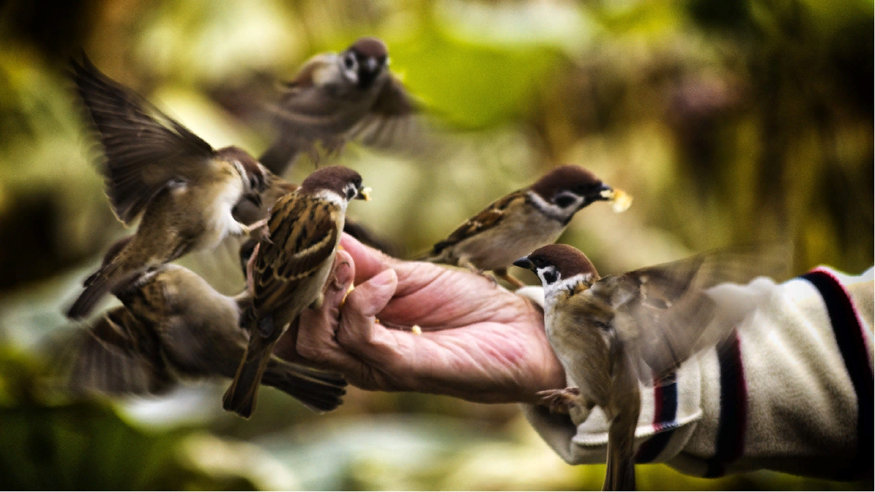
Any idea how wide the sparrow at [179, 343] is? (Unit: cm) Roughly 6.1cm.
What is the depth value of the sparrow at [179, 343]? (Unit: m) Roughly 0.531m.
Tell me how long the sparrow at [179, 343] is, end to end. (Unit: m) Roughly 0.135m.
